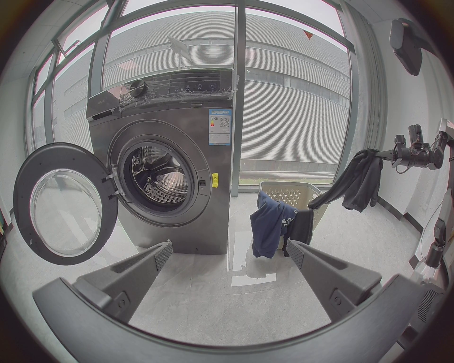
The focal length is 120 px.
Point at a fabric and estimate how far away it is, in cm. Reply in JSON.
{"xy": [273, 216], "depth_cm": 49.9}
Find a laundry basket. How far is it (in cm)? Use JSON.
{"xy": [297, 194], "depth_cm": 76.1}
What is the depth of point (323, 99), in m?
0.959
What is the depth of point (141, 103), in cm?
29.6
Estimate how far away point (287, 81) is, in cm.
88.8
